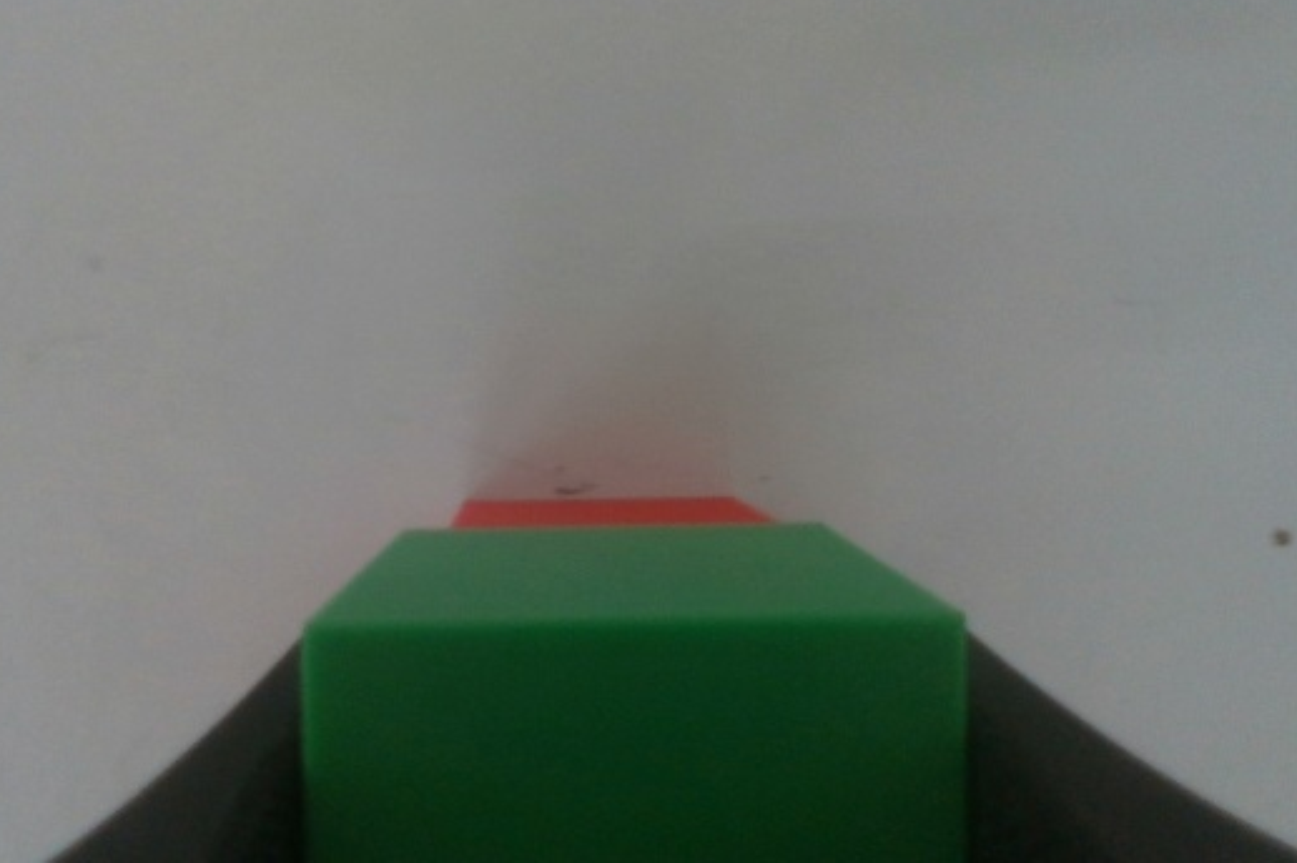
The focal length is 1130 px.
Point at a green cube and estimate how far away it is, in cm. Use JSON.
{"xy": [603, 696], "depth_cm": 8.9}
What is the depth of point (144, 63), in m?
0.191
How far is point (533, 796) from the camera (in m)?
0.089
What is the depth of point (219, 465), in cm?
19.2
